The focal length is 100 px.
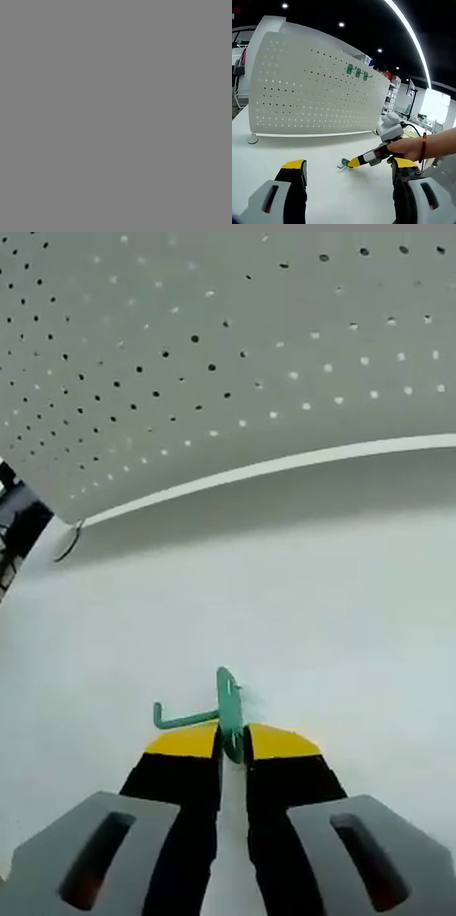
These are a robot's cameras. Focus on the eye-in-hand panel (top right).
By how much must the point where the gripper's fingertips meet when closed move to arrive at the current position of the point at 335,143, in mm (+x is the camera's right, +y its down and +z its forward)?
(-37, 80, 282)

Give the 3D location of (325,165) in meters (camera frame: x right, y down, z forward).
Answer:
(-0.057, 0.161, 0.262)

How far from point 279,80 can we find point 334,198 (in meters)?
0.37

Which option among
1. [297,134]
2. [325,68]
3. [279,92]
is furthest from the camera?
[297,134]

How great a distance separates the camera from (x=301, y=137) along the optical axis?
0.37 m

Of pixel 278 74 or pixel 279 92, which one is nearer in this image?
pixel 278 74

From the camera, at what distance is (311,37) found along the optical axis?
2087mm

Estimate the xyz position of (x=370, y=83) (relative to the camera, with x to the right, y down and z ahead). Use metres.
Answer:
(0.134, -0.151, 0.488)

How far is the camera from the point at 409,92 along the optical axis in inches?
69.50

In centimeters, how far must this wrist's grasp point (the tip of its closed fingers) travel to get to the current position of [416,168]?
9.0

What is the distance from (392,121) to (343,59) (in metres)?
0.30

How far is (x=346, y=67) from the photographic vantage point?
0.38 metres

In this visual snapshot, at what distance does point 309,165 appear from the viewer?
0.796 ft

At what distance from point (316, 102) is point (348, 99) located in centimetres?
15.4

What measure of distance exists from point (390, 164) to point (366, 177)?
14.3 cm

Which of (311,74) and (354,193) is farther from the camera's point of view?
(311,74)

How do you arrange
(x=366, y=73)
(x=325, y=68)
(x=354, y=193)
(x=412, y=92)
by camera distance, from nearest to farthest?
1. (x=354, y=193)
2. (x=325, y=68)
3. (x=366, y=73)
4. (x=412, y=92)

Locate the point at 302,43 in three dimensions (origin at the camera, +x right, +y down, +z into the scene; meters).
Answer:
(-0.142, -0.234, 0.254)

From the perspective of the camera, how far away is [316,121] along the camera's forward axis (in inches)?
15.48

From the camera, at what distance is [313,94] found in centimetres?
34.9

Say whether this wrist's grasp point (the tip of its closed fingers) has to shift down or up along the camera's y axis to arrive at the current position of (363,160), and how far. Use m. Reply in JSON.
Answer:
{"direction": "down", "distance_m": 0.073}

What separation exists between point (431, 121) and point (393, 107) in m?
2.32

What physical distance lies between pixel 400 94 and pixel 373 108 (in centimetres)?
518.7

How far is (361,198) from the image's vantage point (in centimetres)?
16.7

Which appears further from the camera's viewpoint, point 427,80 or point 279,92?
point 427,80

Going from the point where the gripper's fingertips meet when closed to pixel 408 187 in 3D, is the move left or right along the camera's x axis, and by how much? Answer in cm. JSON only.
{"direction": "right", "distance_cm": 4.2}

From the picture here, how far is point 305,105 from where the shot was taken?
34.6 centimetres
